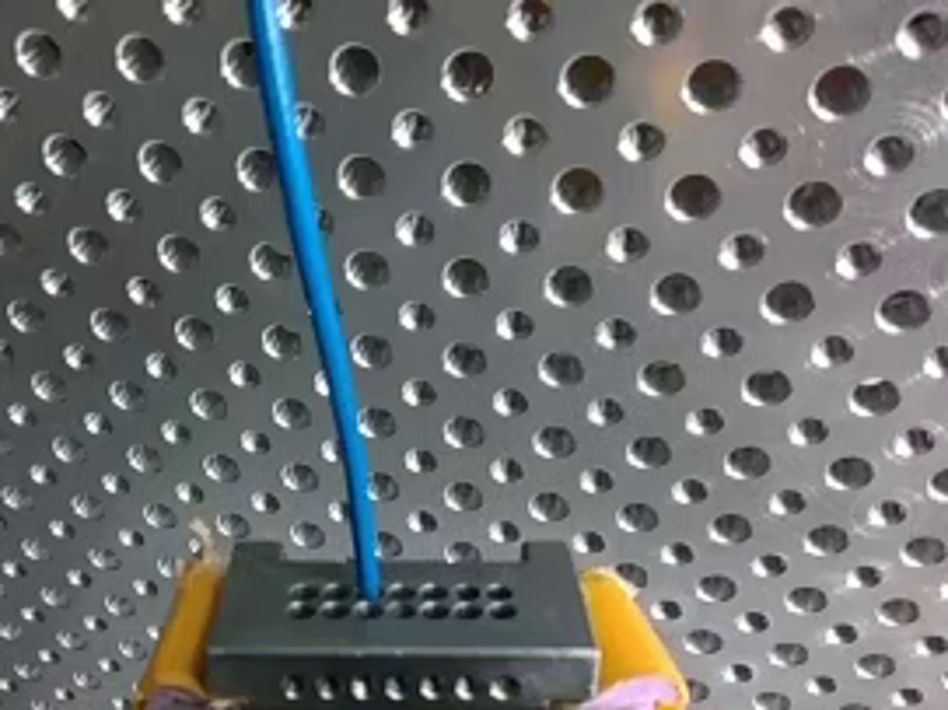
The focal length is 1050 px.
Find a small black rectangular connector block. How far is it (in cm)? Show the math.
Pixel: (470, 638)
Edges: (215, 624), (589, 624)
Size in the image = 589 - 215 = 374 px
Real size ≈ 4.0 cm
Depth = focal length × real size / size in the image = 1050 × 4.0 / 374 = 11.2 cm
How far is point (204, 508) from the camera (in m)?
0.27
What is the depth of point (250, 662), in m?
0.11
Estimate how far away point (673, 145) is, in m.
0.18
